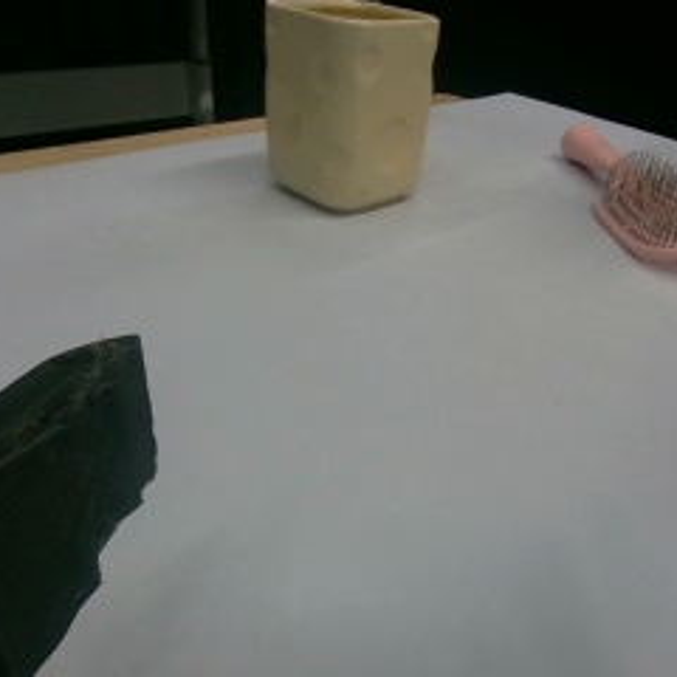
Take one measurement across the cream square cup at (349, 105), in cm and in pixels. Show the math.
True size ≈ 10.0 cm
Opposite edges: (266, 105), (430, 105)
Size in the image = 430 - 266 = 164 px
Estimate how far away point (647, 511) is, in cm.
20.4
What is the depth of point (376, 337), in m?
0.274
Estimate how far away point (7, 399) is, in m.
0.068
